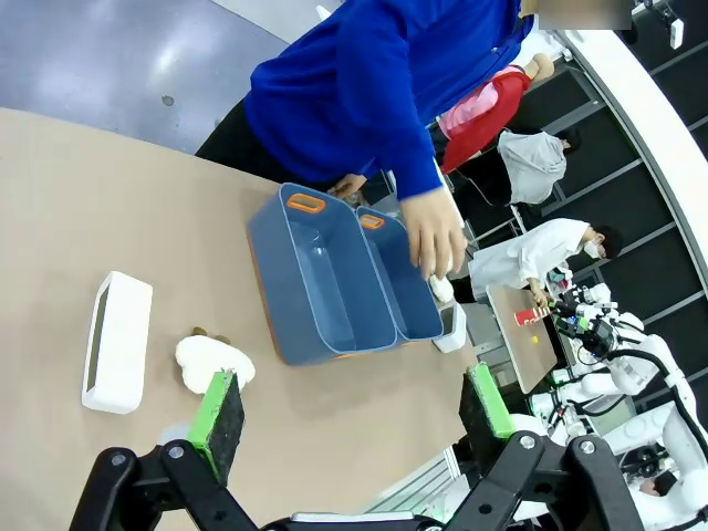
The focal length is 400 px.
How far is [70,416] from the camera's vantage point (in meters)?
0.309

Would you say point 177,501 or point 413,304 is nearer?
point 177,501

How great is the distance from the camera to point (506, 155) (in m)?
3.023

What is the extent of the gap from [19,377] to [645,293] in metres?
4.957

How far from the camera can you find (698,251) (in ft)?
10.381

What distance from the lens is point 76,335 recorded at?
13.83 inches

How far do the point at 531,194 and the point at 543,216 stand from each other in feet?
5.452

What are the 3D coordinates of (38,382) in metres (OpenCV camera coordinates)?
(-0.310, 0.109, 0.296)

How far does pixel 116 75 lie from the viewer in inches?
60.95

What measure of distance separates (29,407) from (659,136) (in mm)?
5166

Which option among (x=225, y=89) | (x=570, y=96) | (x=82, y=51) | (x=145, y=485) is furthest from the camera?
(x=570, y=96)

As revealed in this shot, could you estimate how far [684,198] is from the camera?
10.610 ft

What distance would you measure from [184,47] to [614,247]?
297.8 cm

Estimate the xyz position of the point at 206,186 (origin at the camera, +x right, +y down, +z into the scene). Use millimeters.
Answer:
(-234, -135, 599)

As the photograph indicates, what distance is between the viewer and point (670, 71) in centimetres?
318.8

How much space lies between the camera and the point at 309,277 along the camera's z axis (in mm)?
698

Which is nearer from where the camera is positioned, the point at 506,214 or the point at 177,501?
the point at 177,501

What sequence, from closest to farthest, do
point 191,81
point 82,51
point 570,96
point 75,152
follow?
point 75,152 < point 82,51 < point 191,81 < point 570,96

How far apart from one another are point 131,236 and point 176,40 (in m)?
2.166

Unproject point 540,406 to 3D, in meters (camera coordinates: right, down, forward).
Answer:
(1.002, 0.725, 1.911)

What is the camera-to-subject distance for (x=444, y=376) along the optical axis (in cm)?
94.2

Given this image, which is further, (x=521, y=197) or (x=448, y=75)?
(x=521, y=197)

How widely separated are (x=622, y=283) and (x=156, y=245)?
4746 millimetres
